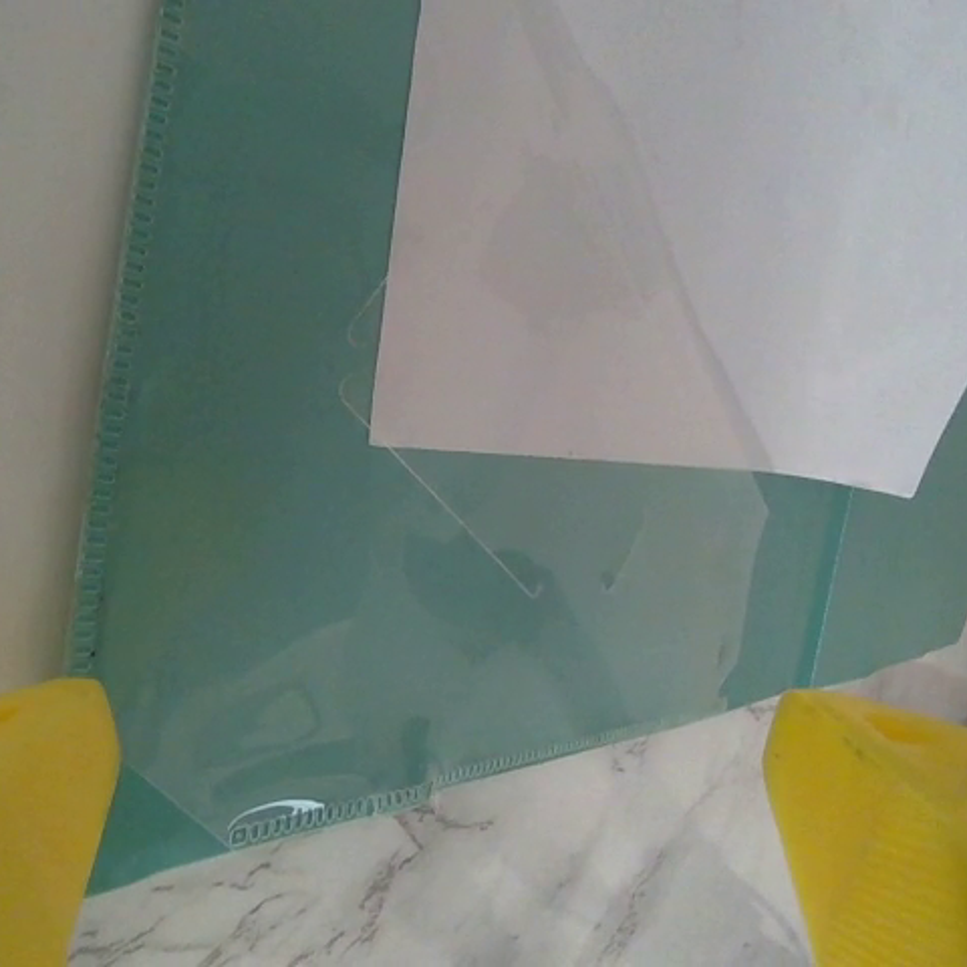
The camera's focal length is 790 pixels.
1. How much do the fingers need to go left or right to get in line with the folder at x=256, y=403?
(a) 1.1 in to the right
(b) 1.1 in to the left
b
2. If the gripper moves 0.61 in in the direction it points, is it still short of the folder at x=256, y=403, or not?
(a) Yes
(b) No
a
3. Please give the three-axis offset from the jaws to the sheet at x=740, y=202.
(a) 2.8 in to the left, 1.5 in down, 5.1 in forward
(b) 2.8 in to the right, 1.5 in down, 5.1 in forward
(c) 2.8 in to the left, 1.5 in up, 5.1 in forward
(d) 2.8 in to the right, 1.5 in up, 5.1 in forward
d
